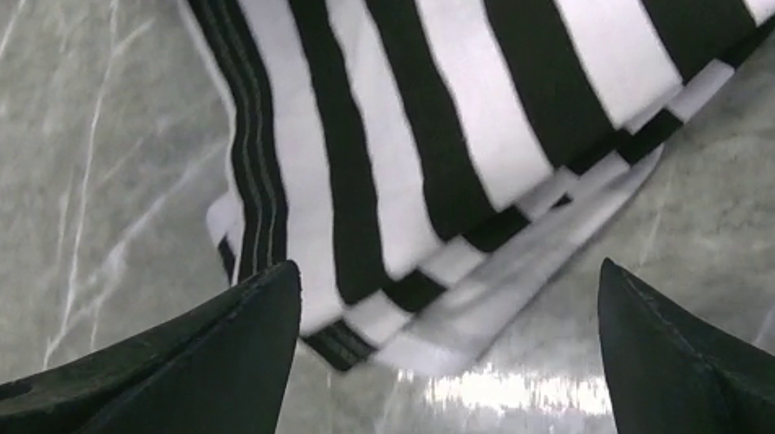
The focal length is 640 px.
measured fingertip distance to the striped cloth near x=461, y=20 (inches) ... 3.3
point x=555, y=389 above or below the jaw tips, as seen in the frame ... below
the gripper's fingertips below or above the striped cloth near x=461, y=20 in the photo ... below
